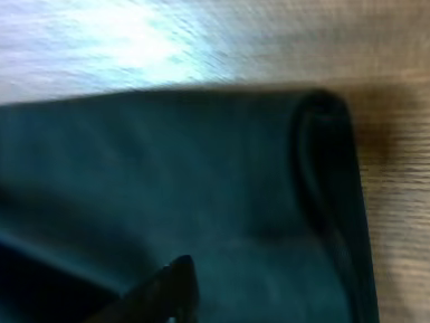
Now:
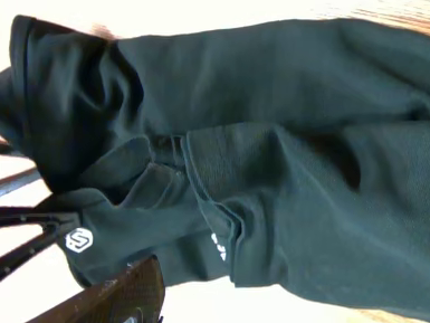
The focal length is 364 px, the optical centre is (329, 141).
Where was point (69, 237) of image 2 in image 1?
out of view
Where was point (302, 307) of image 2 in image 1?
out of view
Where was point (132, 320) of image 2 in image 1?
on the gripper
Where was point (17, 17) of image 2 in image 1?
out of view
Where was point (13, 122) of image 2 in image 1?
out of view
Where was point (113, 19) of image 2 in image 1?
out of view
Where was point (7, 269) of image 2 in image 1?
out of view
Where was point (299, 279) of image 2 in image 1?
out of view
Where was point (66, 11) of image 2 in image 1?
out of view
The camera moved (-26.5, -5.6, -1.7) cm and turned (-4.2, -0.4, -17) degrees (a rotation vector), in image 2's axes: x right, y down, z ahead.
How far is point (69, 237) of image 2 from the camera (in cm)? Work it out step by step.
Match in image 1: out of view, so can't triangulate
Depth ≈ 24.8 cm
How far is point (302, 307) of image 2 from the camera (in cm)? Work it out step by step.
Match in image 1: out of view, so can't triangulate
Depth ≈ 26.9 cm
